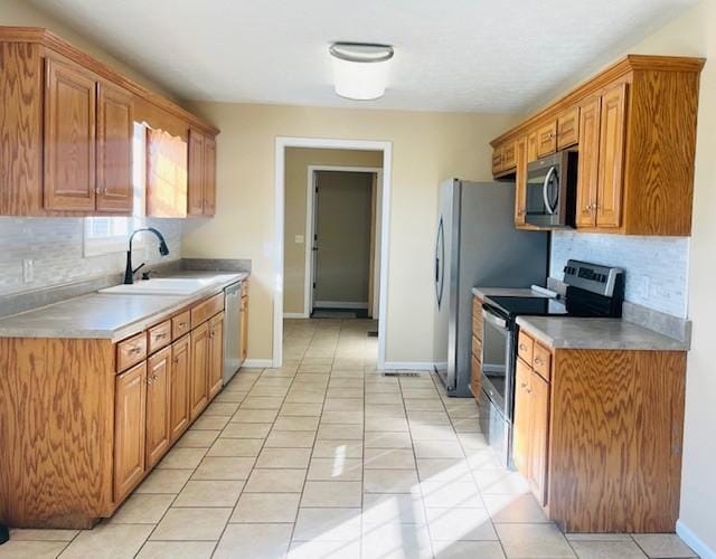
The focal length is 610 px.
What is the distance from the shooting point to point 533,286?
15.0 feet

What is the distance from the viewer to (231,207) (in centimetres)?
540

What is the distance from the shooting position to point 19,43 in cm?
247

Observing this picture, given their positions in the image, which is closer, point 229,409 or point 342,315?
point 229,409

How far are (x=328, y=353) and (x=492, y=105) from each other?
2851 mm

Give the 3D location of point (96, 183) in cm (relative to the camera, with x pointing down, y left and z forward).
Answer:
(-47, 127, 298)

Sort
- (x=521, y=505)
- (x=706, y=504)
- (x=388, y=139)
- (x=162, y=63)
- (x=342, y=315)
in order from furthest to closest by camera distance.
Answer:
(x=342, y=315) > (x=388, y=139) > (x=162, y=63) > (x=521, y=505) > (x=706, y=504)

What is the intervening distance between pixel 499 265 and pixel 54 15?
10.8 ft

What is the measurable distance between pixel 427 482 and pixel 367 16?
238cm

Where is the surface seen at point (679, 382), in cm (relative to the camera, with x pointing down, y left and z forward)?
(44, -137, 260)

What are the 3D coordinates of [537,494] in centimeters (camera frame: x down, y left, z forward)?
(100, -83, 283)

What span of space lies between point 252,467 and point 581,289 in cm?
216

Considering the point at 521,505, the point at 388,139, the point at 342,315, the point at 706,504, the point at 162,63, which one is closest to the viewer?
the point at 706,504

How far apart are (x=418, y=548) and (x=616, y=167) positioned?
1.86 meters

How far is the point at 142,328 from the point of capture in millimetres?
2826

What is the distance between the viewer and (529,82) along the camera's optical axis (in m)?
4.27

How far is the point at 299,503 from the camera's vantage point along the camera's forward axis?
2883 mm

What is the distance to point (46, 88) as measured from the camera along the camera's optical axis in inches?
99.8

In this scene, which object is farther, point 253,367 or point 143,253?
point 253,367

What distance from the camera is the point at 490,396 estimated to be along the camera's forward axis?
370cm

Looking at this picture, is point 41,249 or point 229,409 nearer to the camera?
point 41,249

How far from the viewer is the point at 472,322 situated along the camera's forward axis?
4590 mm

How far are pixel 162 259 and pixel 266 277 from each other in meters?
0.93
